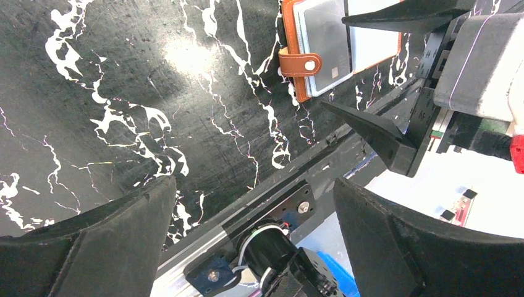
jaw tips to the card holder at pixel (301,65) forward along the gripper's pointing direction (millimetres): 135
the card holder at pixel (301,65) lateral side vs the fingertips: right
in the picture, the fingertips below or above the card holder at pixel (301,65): below
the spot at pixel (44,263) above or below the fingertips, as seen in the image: below
